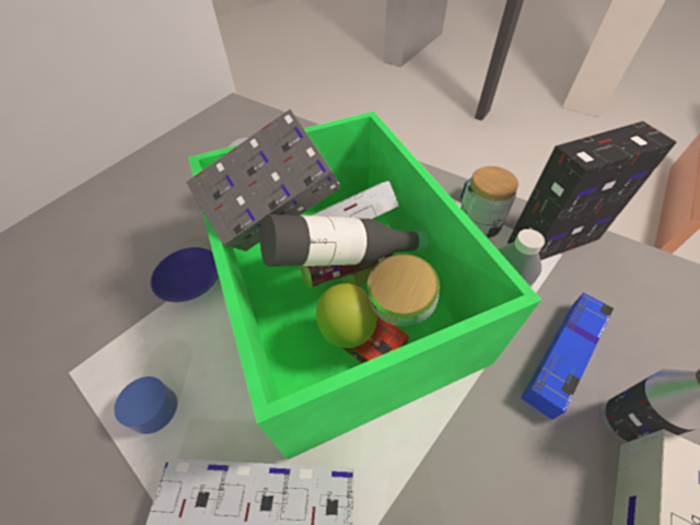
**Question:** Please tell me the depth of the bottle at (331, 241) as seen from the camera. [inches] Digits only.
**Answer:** 16.6

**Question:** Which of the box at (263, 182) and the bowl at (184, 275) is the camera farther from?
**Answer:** bowl

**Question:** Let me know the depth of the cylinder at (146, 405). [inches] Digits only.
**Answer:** 17.5

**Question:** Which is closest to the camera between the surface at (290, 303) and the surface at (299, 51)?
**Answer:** surface at (290, 303)

